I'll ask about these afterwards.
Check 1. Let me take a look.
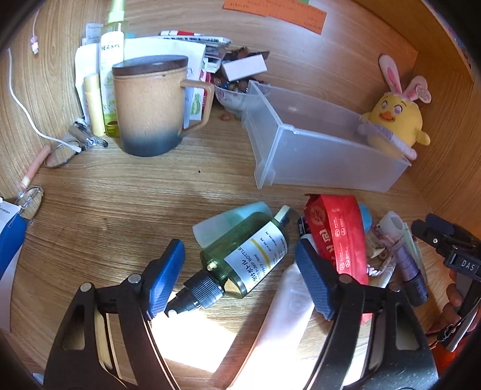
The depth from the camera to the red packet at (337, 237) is 5.1in.
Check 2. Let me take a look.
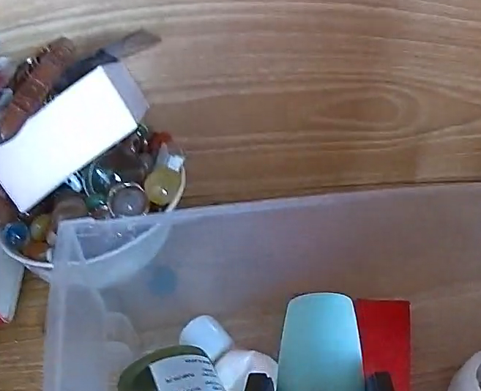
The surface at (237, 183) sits 12.2in from the camera.
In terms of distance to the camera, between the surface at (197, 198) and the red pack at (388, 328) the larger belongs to the surface at (197, 198).
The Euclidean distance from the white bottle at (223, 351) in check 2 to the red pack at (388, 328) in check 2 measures 2.9in.
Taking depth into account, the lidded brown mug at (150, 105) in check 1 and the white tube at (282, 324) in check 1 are 9.3in apart.
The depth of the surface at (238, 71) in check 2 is 10.4in.
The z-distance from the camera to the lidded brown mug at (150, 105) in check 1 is 6.6in.
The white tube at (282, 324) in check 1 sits 4.0in from the camera.
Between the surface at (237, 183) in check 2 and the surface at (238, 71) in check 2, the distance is 3.2in.
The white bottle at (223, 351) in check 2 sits 7.4in from the camera.
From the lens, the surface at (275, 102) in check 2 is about 11.0in away.
